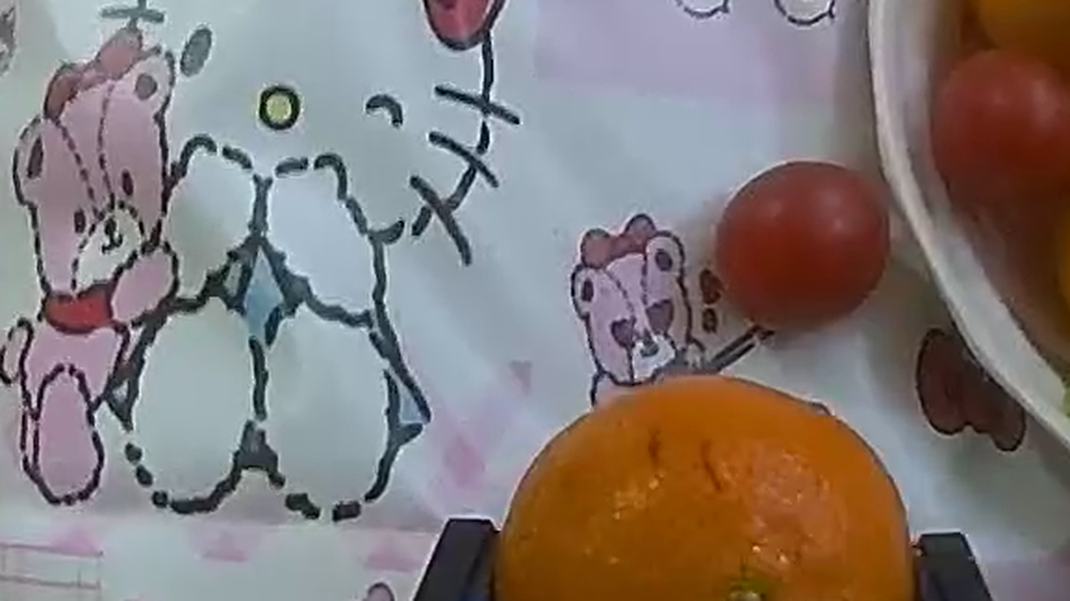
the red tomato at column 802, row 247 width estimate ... 32 mm
